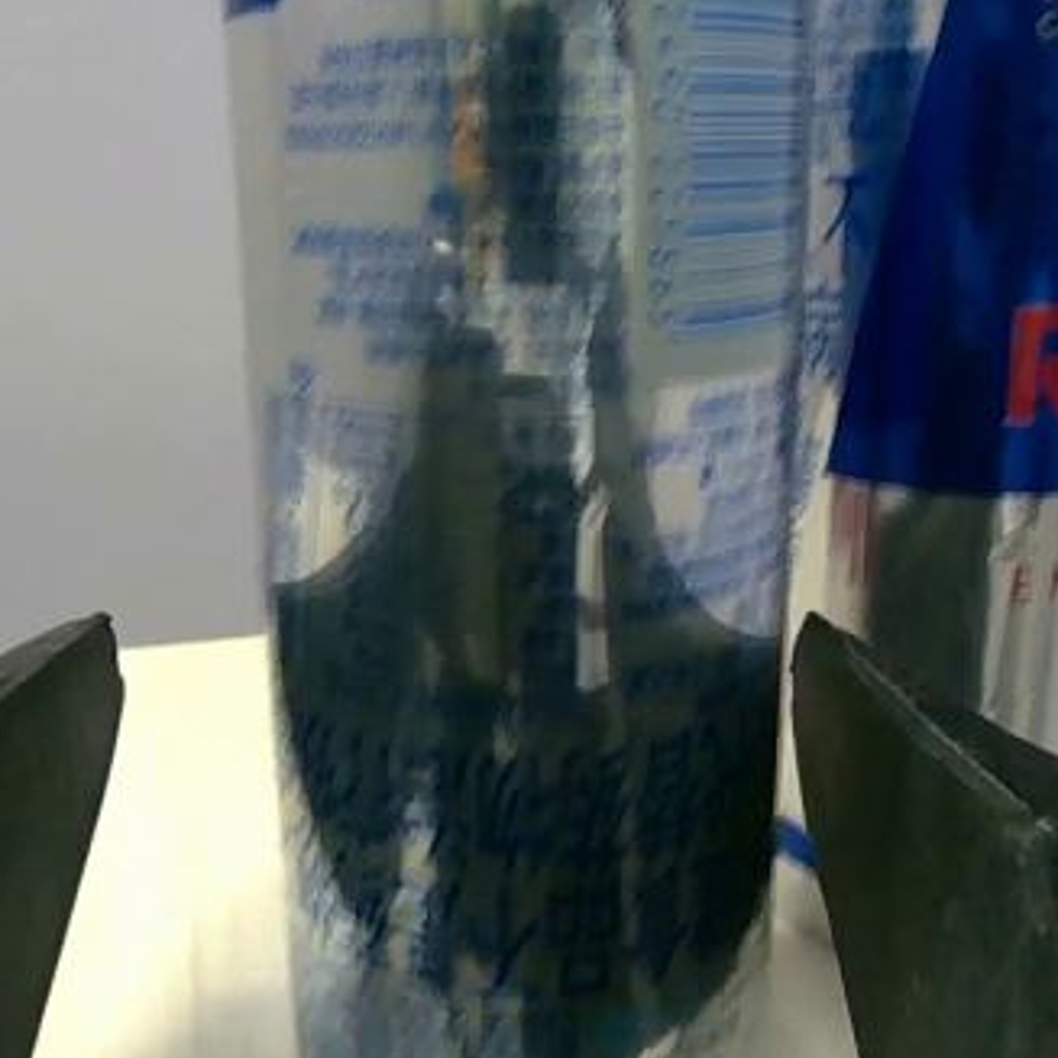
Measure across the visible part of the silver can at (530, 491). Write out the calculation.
True size ≈ 4.8 cm
Opposite edges: (263, 491), (787, 491)
Size in pixels = 787 − 263 = 524 px
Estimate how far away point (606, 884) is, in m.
0.113
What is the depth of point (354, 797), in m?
0.115
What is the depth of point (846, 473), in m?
0.159
